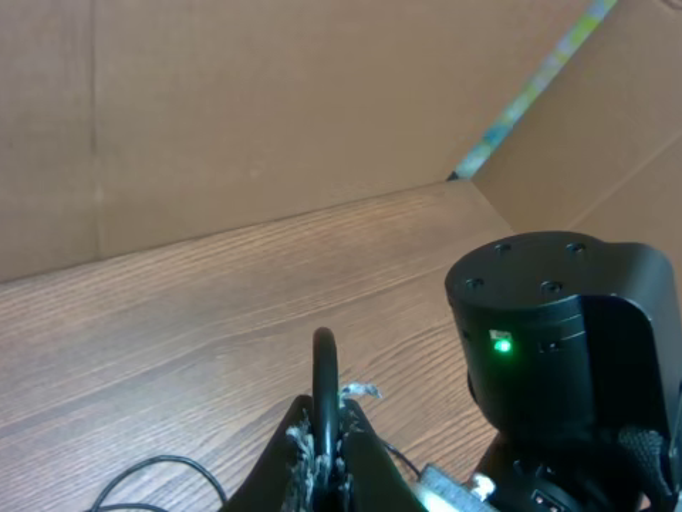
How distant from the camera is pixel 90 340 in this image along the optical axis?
51.2 centimetres

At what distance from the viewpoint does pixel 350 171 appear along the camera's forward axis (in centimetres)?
72.8

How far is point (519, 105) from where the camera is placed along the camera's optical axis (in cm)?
86.0

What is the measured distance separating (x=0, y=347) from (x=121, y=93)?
0.297 m

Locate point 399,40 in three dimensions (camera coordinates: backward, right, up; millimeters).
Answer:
(-550, 70, 257)

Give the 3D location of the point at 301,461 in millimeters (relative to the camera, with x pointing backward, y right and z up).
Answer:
(-68, -6, -30)

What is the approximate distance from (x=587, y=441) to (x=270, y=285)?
0.520 meters

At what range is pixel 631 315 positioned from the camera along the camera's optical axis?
137mm

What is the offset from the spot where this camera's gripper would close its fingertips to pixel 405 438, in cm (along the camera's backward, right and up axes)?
(-49.0, 8.4, -19.7)

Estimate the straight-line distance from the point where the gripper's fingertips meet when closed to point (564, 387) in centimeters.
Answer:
9.8

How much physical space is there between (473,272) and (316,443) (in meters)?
0.113

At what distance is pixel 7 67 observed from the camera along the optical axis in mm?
346

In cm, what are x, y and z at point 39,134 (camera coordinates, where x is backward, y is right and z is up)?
(-40.2, -26.8, 10.8)

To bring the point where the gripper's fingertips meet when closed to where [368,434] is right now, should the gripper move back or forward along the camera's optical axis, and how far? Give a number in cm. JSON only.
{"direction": "back", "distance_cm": 2.0}

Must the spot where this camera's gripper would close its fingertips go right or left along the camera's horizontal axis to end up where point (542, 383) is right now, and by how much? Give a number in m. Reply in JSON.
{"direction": "right", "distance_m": 0.070}

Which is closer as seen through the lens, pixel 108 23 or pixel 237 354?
pixel 108 23

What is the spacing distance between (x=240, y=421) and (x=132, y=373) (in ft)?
0.433

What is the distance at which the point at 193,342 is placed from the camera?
1.826 feet

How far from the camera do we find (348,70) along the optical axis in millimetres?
545

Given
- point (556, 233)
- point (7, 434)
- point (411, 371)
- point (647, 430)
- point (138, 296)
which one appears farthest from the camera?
point (411, 371)

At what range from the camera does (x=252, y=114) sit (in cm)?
52.1

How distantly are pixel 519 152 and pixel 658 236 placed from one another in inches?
11.11

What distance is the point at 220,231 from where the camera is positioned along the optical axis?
668 millimetres

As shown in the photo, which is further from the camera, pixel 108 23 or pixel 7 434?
pixel 7 434

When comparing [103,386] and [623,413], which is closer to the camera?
[623,413]

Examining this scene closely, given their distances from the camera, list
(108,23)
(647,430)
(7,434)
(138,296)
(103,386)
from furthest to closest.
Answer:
(138,296) > (103,386) > (7,434) > (108,23) > (647,430)

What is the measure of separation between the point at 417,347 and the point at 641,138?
48.4cm
